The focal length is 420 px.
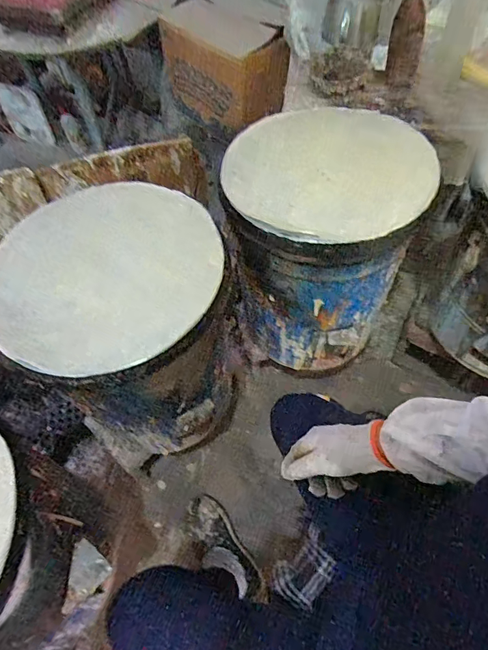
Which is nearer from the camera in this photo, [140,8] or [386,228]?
[386,228]

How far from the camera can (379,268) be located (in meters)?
0.790

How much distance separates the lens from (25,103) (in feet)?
7.027

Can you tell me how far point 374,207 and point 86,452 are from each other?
3.351 feet

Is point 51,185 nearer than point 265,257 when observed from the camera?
No

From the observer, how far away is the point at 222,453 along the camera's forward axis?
1198 millimetres

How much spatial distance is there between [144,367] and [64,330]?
136 millimetres

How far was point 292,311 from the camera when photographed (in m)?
0.898

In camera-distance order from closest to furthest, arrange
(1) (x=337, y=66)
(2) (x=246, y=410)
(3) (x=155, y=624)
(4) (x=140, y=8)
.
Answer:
(3) (x=155, y=624), (1) (x=337, y=66), (2) (x=246, y=410), (4) (x=140, y=8)

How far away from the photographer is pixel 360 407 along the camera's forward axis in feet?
4.140

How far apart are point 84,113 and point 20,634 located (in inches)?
85.16

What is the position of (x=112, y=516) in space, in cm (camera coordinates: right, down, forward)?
(-33.7, 49.0, 108.1)

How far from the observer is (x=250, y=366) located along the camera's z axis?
4.205 feet

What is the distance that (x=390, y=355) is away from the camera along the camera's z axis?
1.325 meters

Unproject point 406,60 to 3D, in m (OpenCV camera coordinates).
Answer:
(0.389, -0.632, 1.009)

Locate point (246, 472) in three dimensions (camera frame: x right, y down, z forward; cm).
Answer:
(0.8, 41.7, 118.9)

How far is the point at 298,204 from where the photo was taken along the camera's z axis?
2.375 ft

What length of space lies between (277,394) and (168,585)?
2.253ft

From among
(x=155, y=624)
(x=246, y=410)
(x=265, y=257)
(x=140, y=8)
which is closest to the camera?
(x=155, y=624)

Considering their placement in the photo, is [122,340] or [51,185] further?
[51,185]

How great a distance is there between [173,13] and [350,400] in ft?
4.232

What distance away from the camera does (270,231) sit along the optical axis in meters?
0.712

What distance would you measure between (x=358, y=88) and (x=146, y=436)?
92.8 centimetres
